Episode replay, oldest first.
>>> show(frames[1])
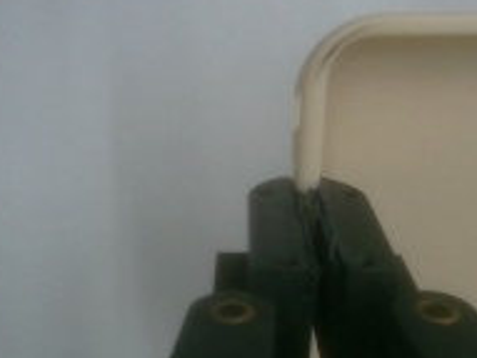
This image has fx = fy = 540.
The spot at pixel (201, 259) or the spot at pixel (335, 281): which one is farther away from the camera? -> the spot at pixel (201, 259)
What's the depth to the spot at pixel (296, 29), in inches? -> about 8.3 inches
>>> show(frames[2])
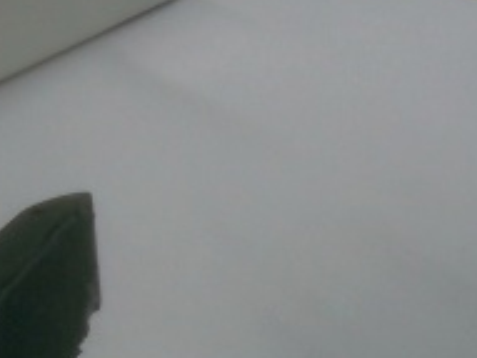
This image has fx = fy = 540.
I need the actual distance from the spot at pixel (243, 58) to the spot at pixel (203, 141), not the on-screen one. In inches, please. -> about 3.2 inches
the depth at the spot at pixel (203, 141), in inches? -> about 11.9 inches
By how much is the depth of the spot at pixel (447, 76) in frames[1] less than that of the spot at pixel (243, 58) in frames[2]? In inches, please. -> 9.3 inches
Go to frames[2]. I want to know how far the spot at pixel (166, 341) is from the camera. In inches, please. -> about 8.6 inches
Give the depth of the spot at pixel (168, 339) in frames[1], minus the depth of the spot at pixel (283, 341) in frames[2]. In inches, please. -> -1.8 inches
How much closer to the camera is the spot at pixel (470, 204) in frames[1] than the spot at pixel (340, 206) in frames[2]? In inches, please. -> 5.1 inches
